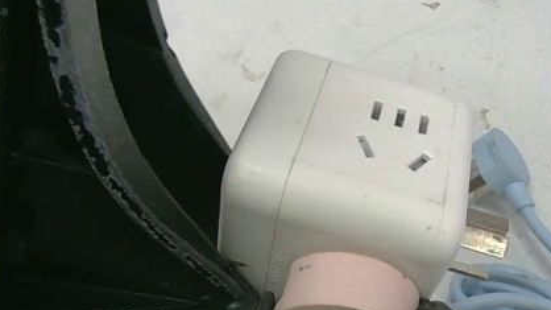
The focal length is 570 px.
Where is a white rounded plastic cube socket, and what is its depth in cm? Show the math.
Location: (346, 173)
Edges: (229, 158), (465, 217)
Span in pixels = √((465 - 229)² + (217 - 158)²) = 243 px
Actual span ≈ 5.5 cm
Depth = focal length · actual span / span in pixels = 570 · 5.5 / 243 = 12.9 cm
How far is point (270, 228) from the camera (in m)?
0.132
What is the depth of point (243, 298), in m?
0.142
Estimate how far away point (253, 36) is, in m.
0.404
